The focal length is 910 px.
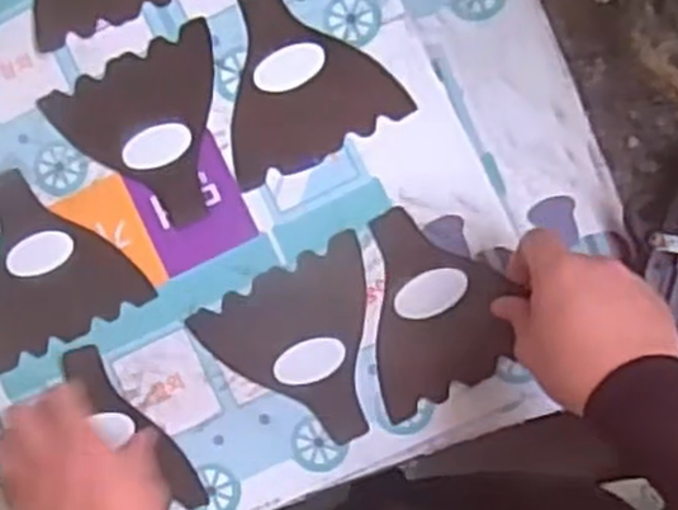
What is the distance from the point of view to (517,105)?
0.634m

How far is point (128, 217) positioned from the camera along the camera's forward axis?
2.033 ft

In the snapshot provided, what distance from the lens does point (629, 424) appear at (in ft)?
1.592

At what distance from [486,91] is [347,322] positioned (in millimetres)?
179

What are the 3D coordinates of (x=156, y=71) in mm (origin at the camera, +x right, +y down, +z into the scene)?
(-128, -127, 623)

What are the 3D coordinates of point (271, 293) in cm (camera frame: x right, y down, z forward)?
(-4.8, 2.7, 62.2)

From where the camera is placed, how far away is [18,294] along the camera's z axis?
616mm

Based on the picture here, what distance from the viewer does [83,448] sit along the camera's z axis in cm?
51.6

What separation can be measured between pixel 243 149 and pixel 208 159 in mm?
25

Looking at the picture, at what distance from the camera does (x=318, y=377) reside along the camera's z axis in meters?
0.616

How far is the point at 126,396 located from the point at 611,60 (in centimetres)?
39.0

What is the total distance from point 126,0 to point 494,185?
281 mm

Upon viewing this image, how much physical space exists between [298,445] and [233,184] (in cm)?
18.4

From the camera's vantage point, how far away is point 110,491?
0.502 m

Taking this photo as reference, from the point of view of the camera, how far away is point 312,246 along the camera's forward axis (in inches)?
24.47

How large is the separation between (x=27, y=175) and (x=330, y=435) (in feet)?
0.914

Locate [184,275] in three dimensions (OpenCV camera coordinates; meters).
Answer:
(-0.108, 0.015, 0.621)

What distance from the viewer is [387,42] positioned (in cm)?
63.1
